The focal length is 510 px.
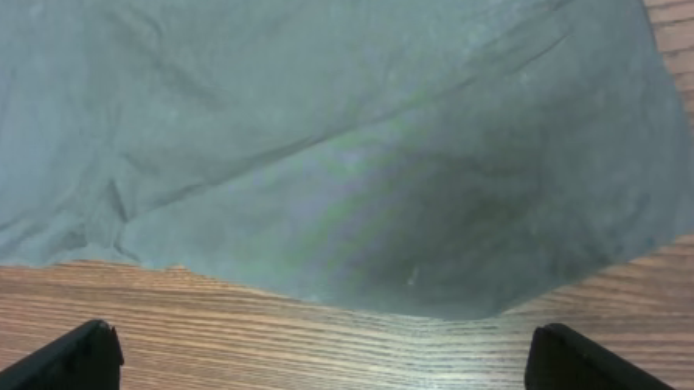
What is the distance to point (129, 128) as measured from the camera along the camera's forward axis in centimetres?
29.6

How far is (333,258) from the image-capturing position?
0.916 ft

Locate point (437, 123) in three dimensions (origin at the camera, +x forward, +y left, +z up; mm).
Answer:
(249, -44, 35)

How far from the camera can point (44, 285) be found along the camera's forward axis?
0.340m

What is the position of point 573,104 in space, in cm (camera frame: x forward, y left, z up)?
(23.2, -10.3, 4.1)

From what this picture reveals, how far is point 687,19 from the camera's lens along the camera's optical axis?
213 millimetres

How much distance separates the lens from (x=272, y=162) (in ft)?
0.907

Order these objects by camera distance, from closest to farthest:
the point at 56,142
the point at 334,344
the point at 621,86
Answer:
1. the point at 621,86
2. the point at 334,344
3. the point at 56,142

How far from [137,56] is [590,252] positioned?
0.865 feet

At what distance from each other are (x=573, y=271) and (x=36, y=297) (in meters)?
0.341

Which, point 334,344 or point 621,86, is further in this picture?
point 334,344

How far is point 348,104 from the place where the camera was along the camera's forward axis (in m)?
0.259

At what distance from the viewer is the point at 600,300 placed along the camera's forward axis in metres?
0.248

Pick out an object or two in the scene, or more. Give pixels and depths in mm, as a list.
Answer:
- shorts (295, 89): 264 mm

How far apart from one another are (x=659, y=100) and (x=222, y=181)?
22.0cm

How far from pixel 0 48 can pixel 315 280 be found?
25.2 centimetres

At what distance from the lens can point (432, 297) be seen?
0.269m

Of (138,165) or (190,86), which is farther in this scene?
(138,165)
